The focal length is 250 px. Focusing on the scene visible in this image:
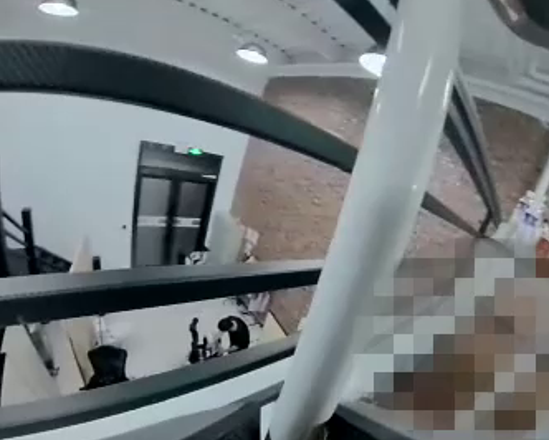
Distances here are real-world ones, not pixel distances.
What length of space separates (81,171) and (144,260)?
254.2 cm

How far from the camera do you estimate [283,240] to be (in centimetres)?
502.0

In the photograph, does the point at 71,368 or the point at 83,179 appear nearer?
the point at 71,368

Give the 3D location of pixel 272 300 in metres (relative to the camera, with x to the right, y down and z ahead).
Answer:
(-0.060, 1.651, 4.972)

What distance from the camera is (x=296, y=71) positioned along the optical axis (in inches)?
198.33

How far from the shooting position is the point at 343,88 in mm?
4253

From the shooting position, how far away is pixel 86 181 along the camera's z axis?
13.729 ft

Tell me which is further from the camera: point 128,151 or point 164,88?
point 128,151

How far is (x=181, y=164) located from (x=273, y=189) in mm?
2084

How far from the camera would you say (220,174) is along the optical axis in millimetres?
6154

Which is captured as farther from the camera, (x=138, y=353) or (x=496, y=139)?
(x=138, y=353)

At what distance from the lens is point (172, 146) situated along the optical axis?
513.3cm

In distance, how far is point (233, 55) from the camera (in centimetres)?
499.6

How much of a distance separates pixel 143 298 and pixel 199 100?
0.592 feet

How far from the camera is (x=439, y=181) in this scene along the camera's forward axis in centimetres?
293.5

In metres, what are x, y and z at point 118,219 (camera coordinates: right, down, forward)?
(-3.247, -0.138, 4.846)

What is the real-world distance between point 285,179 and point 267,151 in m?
0.95
